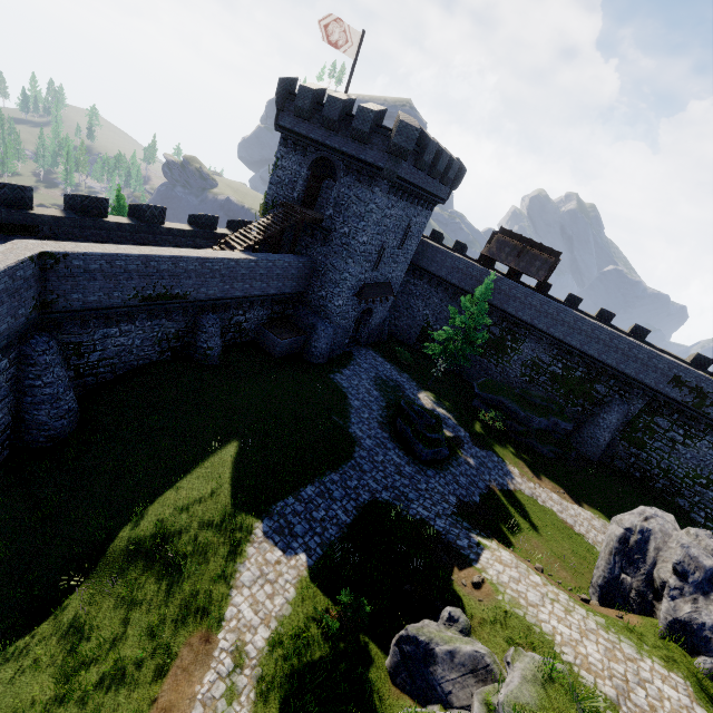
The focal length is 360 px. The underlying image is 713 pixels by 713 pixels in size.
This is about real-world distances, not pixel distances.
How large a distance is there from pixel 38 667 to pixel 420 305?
3530 cm

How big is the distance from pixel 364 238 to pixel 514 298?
53.4 feet

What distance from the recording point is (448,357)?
28531 millimetres

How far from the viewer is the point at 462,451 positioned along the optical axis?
80.2 feet

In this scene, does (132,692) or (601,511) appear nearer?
(132,692)

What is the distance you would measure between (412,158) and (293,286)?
464 inches

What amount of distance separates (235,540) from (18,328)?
442 inches

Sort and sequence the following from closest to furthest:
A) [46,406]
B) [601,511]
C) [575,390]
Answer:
[46,406], [601,511], [575,390]

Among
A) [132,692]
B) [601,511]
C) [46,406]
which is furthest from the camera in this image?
[601,511]

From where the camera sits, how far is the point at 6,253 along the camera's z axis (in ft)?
40.1

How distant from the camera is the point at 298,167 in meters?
26.2

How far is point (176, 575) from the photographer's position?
12.5 m

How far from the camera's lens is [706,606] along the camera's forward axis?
486 inches

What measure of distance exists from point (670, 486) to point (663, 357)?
11180 mm

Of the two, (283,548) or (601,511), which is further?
(601,511)

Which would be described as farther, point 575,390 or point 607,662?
point 575,390

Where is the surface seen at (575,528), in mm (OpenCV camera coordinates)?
(13500, 10614, 21984)

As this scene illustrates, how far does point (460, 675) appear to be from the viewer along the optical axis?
1043 cm

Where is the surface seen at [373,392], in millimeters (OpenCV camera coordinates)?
(1309, 2744, 27016)

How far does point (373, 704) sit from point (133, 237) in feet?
75.4

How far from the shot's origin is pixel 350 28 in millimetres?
21844

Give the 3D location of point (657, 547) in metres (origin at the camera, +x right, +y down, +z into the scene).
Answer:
(12.11, 7.68, 14.33)

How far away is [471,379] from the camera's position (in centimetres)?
3688
